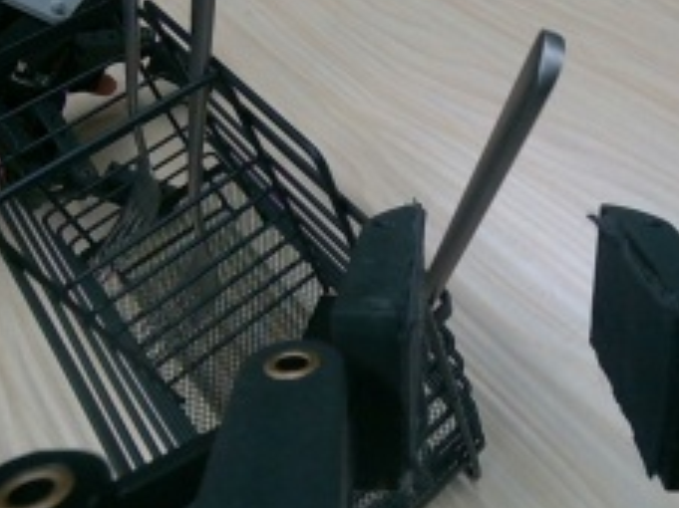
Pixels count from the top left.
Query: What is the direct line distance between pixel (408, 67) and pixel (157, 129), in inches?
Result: 6.4
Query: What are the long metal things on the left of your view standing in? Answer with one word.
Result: Basket
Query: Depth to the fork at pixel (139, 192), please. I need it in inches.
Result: 13.2
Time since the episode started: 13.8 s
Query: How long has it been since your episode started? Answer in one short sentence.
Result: It has been 13.8 seconds since the episode started.
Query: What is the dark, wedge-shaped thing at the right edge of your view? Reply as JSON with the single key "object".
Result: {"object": "gripper finger"}
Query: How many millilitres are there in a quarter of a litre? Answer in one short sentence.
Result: There are 250 millilitres in a quarter of a litre.
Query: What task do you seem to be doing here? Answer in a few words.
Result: Moving cutlery in or out of a basket
